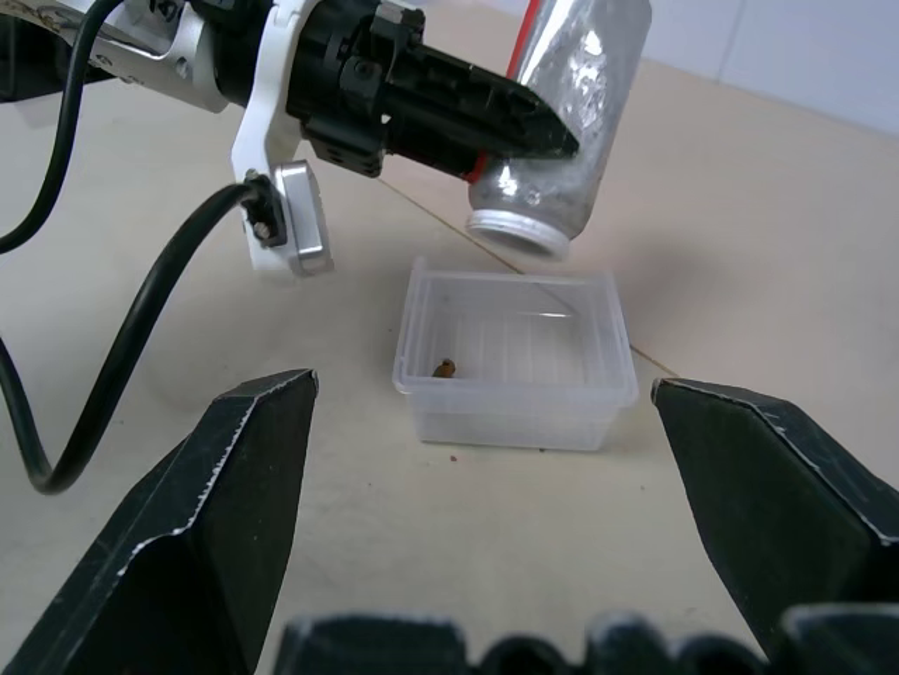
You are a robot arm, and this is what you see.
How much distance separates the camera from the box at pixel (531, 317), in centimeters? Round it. It's about 32 centimeters away.
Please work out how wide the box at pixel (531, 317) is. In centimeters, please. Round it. It's about 11 centimeters across.
